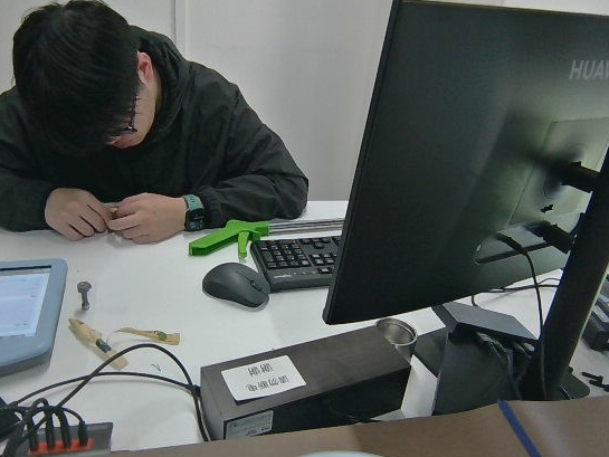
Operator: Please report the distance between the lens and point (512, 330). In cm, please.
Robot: Roughly 71.2 cm.
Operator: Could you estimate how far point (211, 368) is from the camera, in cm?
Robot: Roughly 55.8 cm.
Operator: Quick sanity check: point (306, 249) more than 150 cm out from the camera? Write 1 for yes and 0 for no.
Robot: 0
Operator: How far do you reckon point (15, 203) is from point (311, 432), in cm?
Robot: Roughly 69.8 cm.
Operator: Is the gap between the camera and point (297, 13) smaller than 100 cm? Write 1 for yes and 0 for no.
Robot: 0
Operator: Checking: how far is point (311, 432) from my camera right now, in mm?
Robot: Roughly 449 mm.
